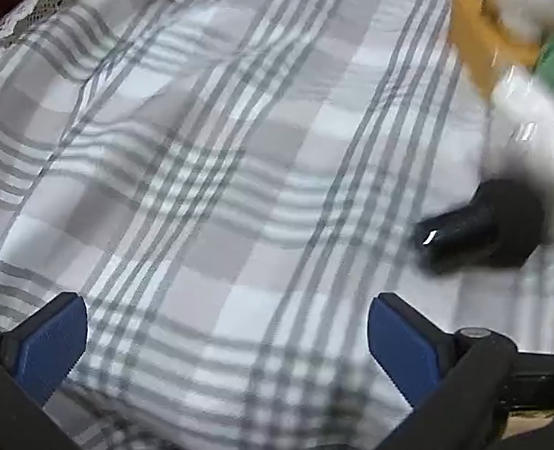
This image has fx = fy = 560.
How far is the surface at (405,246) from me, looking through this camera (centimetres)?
24.1cm

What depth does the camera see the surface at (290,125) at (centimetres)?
29.6cm

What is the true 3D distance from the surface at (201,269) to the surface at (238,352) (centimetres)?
4.5cm

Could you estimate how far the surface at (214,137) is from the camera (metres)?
0.292m

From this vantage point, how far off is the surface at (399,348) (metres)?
0.122m

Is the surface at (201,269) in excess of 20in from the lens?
no

